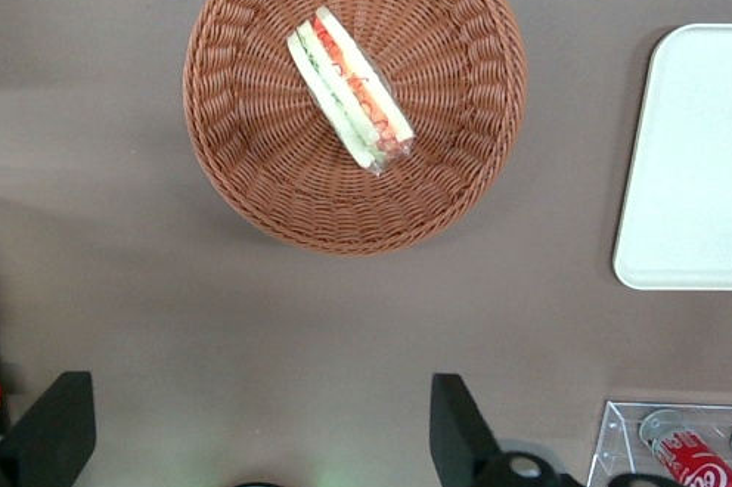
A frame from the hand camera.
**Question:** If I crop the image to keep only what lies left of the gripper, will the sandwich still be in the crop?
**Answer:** No

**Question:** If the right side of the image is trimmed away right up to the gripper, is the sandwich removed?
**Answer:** Yes

